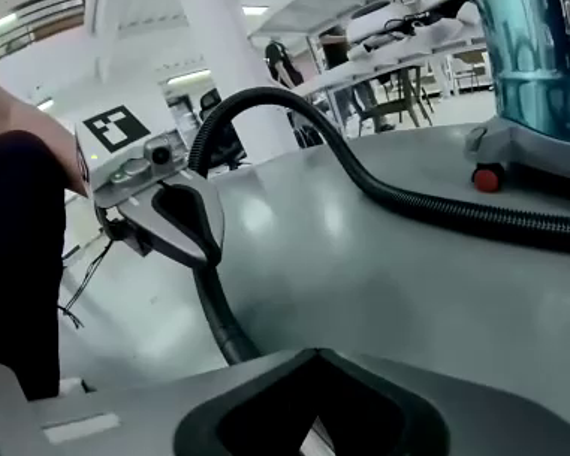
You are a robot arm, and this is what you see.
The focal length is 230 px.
depth from camera for the hose at (x=439, y=207)
[A] 26.9 cm
[B] 14.3 cm
[C] 50.6 cm
A
Between the spot at pixel (x=442, y=259) and the spot at pixel (x=292, y=154), what's closest to the camera?
[A] the spot at pixel (x=442, y=259)
[B] the spot at pixel (x=292, y=154)
A
The spot at pixel (x=346, y=316) vs the spot at pixel (x=159, y=244), which is nearer the lens?
[A] the spot at pixel (x=159, y=244)
[B] the spot at pixel (x=346, y=316)
A
camera to the spot at pixel (x=262, y=268) distance pls
[A] 20.6 cm
[B] 38.0 cm
[C] 69.9 cm
B
The spot at pixel (x=253, y=174) and the spot at pixel (x=433, y=162): which one is nearer to the camera?
[A] the spot at pixel (x=433, y=162)
[B] the spot at pixel (x=253, y=174)
A
Not the pixel distance, the real one: how far is the hose at (x=439, y=207) from the spot at pixel (x=433, y=162)?
[A] 156.6 cm
[B] 47.8 cm
[C] 26.4 cm
[D] 86.6 cm
C
